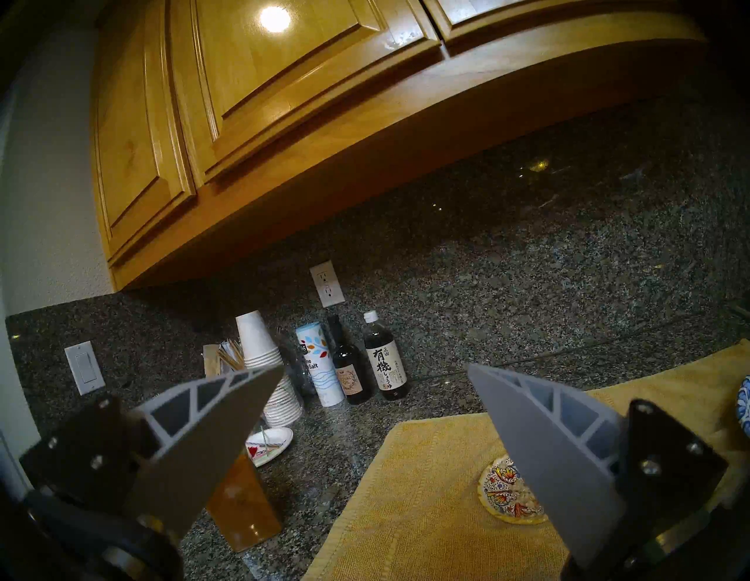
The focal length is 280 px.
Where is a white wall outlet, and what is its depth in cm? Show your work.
Location: (324, 275)
Edge pixels: (319, 264), (334, 304)
Apparent size = √((334 − 319)² + (304 − 264)²) = 43 px
Actual size ≈ 11.1 cm
Depth = focal length × actual size / apparent size = 280 × 11.1 / 43 = 72.3 cm
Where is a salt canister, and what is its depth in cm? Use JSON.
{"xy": [311, 336], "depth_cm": 70.2}
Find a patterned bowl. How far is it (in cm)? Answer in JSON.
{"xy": [506, 497], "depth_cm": 27.3}
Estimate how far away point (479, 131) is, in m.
0.45
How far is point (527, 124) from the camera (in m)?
0.47
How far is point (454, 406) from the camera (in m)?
0.52
